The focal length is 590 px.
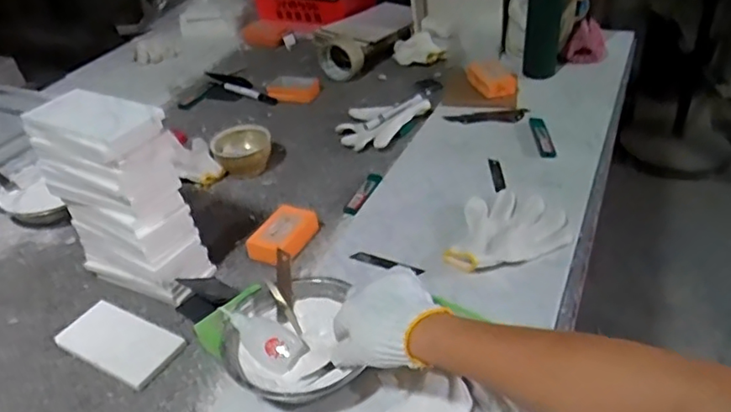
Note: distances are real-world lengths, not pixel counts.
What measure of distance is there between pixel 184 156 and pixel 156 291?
33.9 cm

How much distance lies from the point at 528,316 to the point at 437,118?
1.666ft

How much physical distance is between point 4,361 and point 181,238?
24.6 cm

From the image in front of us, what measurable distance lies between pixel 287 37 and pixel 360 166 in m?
0.64

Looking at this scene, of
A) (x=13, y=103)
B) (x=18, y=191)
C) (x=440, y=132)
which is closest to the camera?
(x=18, y=191)

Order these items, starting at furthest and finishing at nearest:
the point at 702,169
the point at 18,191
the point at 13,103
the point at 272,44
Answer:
the point at 702,169 > the point at 272,44 > the point at 13,103 > the point at 18,191

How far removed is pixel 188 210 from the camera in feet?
2.44

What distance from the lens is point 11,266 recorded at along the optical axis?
33.44 inches

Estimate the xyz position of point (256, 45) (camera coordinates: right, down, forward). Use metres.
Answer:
(-0.288, -0.423, 1.572)

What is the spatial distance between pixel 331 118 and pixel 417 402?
2.202ft

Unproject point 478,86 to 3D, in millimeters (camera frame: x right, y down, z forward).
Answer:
(226, -240, 1190)

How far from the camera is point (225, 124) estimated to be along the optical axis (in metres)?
1.17

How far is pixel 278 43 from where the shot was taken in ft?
5.12

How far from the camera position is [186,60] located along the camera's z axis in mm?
1443

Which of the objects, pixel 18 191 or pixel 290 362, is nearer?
pixel 290 362

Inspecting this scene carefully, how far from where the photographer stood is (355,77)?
1306mm

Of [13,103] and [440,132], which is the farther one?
[13,103]

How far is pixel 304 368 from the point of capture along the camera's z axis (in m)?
0.64

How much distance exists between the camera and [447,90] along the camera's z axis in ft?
3.92

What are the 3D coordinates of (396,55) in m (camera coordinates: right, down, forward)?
(0.071, -0.349, 1.384)

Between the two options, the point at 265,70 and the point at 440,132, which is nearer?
the point at 440,132

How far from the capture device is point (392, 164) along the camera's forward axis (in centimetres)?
99.4

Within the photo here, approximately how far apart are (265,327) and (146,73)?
98.2 cm
